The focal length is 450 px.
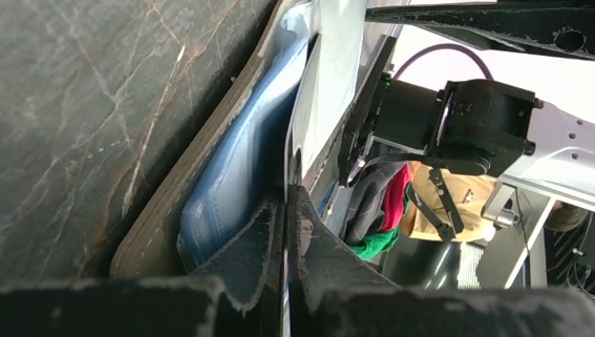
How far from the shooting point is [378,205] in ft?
2.727

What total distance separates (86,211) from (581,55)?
18.0cm

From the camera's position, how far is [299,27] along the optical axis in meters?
0.124

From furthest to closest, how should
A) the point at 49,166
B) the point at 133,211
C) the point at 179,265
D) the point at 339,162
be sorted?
the point at 339,162 > the point at 179,265 > the point at 133,211 > the point at 49,166

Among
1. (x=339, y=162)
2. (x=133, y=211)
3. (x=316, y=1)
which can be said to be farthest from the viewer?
(x=339, y=162)

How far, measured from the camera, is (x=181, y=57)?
0.082m

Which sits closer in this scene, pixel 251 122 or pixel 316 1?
pixel 251 122

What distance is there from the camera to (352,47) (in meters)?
0.191

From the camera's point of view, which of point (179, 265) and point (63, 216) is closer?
point (63, 216)

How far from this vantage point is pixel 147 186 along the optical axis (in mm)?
88

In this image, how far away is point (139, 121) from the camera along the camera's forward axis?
77 millimetres

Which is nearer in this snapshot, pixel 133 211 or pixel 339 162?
pixel 133 211

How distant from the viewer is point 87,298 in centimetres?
3.3

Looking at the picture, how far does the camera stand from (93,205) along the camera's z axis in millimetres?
72

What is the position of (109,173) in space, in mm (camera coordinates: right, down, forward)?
(-31, 1, 74)

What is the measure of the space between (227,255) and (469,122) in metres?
0.365

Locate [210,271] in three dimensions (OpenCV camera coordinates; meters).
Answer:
(-0.016, 0.018, 0.082)

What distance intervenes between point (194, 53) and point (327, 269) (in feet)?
0.157

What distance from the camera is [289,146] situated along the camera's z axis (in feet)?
0.441

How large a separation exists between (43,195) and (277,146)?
80mm

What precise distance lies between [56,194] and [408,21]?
164 millimetres

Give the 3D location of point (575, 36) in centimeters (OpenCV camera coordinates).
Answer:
(10.7, -5.1, 17.2)

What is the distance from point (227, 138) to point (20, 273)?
50mm
